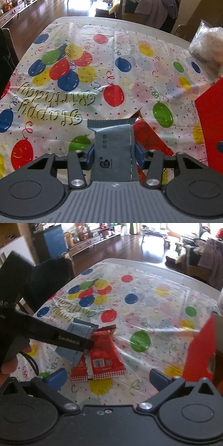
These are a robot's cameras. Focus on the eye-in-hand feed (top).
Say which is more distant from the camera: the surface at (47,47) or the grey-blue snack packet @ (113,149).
surface at (47,47)
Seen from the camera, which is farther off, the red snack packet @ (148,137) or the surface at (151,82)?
surface at (151,82)
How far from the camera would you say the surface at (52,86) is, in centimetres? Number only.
21.5
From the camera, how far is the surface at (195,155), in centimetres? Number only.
21.0
